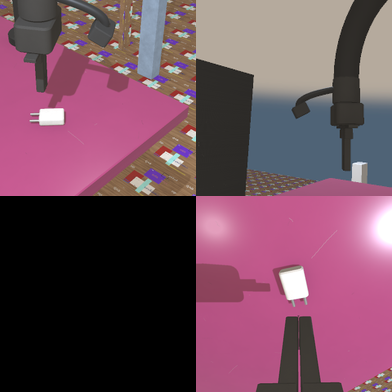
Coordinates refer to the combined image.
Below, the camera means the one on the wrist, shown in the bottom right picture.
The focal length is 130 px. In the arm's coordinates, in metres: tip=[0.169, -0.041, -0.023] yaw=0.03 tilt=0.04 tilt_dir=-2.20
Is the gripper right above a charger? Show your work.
Charger: at (294, 283)
Going straight down, the gripper lands at: (299, 293)
Gap right in the image ~ -0.007 m
Gap up in the image ~ 0.014 m
Image right, in the arm's axes = (cos(yaw), sin(yaw)) = (cos(0.03), sin(0.03)) = (1.000, 0.030)
Image up, in the arm's axes = (-sin(yaw), cos(yaw)) = (-0.030, 1.000)
Move = gap right * image right + gap up * image up = -0.007 * (1.000, 0.030) + 0.014 * (-0.030, 1.000) = (-0.007, 0.014) m
Target = tip + move = (0.169, -0.041) + (-0.007, 0.014) = (0.162, -0.027) m
Length of the move = sqrt((-0.007)**2 + 0.014**2) = 0.016 m
Lined up (within 0.02 m)? 0.016 < 0.02, so yes
